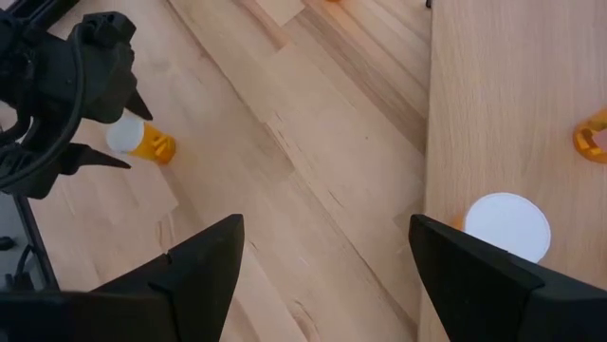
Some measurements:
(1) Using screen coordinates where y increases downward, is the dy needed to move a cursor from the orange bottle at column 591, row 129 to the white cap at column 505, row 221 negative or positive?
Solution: Positive
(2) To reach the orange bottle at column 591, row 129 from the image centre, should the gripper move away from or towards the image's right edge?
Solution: Towards
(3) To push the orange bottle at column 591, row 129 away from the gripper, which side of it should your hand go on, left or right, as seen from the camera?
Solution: Left
